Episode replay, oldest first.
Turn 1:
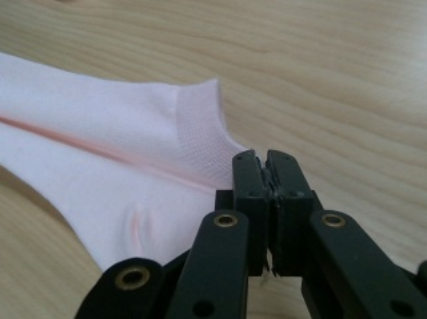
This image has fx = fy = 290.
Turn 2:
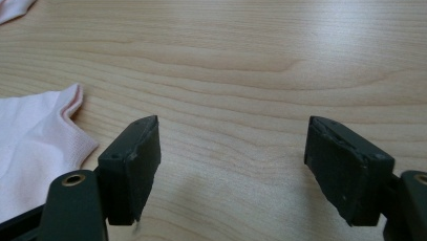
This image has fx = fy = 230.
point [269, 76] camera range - 5.6 inches.
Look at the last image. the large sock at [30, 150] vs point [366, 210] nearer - Point [366, 210].
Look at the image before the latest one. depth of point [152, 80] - 6.9 inches.
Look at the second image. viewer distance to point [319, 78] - 5.3 inches.
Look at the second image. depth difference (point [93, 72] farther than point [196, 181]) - 2.4 inches.
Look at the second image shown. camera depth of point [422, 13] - 5.8 inches.
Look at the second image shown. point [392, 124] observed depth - 4.4 inches.
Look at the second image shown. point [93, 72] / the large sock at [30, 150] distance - 2.7 inches.
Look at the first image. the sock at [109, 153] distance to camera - 4.6 inches.
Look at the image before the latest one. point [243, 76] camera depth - 6.4 inches.
